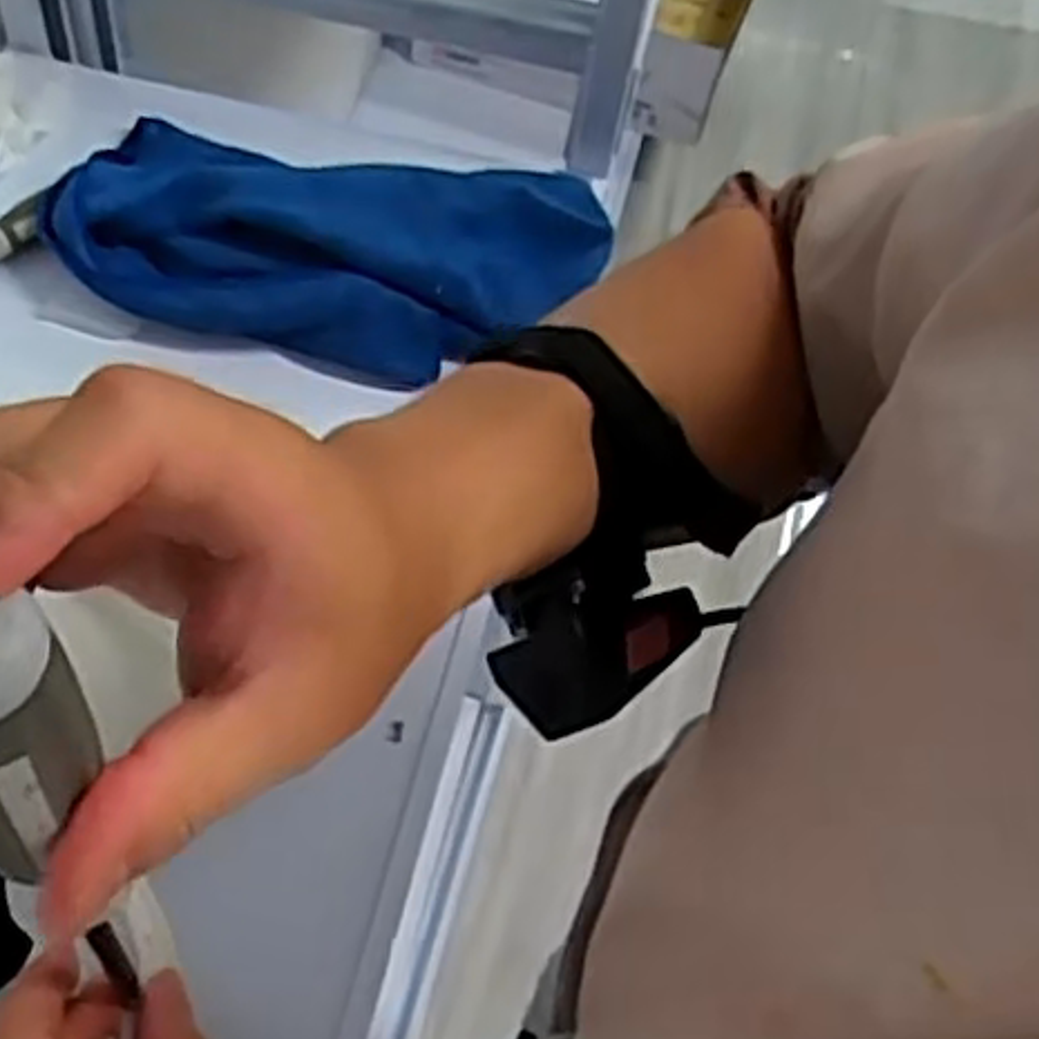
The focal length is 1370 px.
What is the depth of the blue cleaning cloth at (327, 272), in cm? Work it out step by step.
Edge pixels: (43, 204), (597, 279)
True span ≈ 31.7 cm
Span in pixels = √((597 - 43)² + (279 - 204)²) = 559 px
Depth = focal length · true span / span in pixels = 1370 · 31.7 / 559 = 77.7 cm
